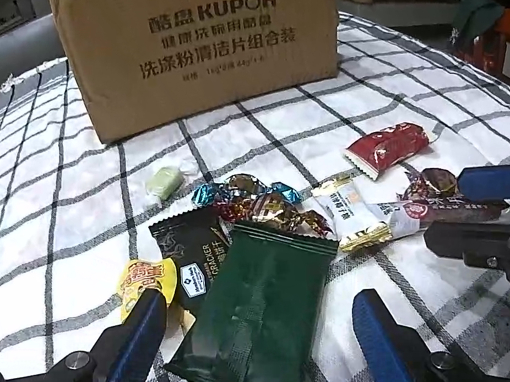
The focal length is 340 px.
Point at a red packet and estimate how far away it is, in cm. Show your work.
Pixel: (390, 149)
Edges: (378, 130), (397, 163)
Size in the image = sqrt((397 - 378)**2 + (163 - 130)**2) = 38 px
Actual size ~ 2.4 cm
Distance = focal length * actual size / size in the image = 340 * 2.4 / 38 = 21.5 cm
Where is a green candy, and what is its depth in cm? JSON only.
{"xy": [167, 182], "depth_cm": 21.2}
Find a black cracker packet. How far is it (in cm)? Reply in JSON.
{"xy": [191, 256], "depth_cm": 16.7}
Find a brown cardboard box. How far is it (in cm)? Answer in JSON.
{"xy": [197, 31], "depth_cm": 23.4}
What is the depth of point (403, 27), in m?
2.174
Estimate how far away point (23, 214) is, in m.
0.223
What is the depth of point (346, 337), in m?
0.138
